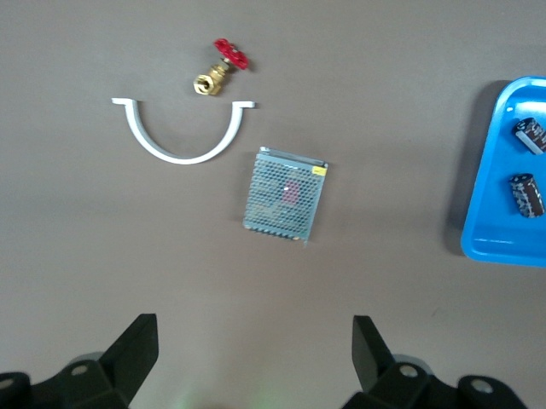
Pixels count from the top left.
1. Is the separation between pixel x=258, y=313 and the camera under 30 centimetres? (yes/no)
No.
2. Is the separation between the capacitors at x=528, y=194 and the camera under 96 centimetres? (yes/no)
Yes.
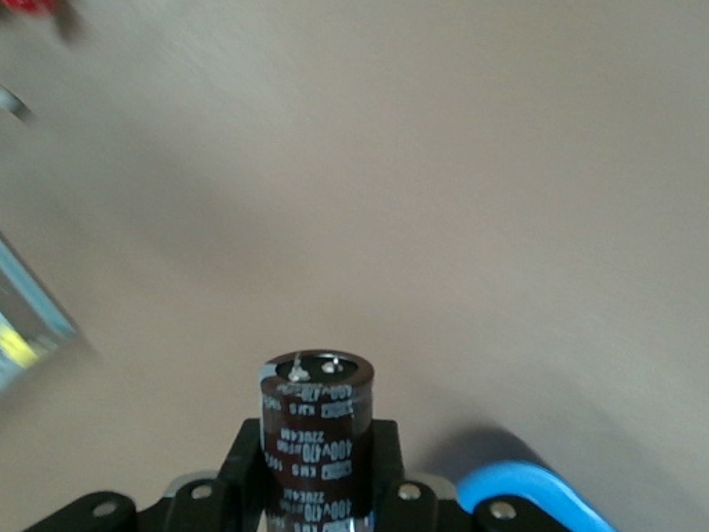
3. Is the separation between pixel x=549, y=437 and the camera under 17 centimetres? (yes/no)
No.
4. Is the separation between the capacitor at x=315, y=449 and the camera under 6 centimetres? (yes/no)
No.
